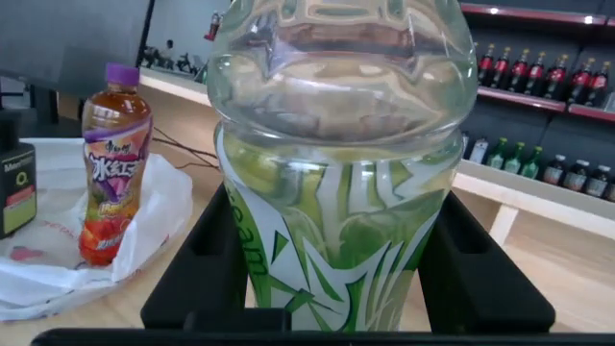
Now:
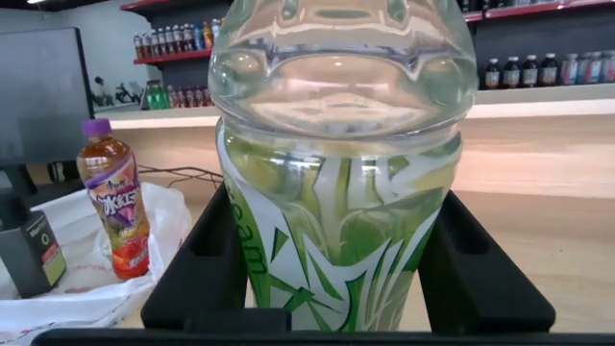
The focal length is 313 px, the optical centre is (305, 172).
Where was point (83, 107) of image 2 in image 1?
[133, 55]
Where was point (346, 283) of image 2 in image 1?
moved
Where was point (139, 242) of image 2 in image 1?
[118, 223]
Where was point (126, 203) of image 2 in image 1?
[121, 173]
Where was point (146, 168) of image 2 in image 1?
[170, 140]
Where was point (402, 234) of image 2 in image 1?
on the gripper
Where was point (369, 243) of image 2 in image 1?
moved
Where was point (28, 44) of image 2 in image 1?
out of view
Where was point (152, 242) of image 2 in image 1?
[131, 230]
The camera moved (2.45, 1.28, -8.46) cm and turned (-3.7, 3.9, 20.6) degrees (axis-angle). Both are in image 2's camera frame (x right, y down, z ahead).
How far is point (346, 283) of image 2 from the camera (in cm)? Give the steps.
Same point in image 1: it moved, so can't triangulate
Estimated depth ≈ 8.0 cm
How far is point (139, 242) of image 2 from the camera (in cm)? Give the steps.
Same point in image 1: (118, 223)
Lens distortion: small
With the camera's turn undone = (118, 223) rotated by (3.7, -3.9, -20.6) degrees = (119, 272)
Disparity in y = 272 - 242 = 30 px
Pixels from centre = 272 - 172 = 100 px
Depth = (focal length * move down - pixels from centre * move ahead) / disparity = (313 * 1.28 - 100 * (-8.46)) / 30 = (400.64 - (-846)) / 30 = 1246.64 / 30 = 41.6 cm
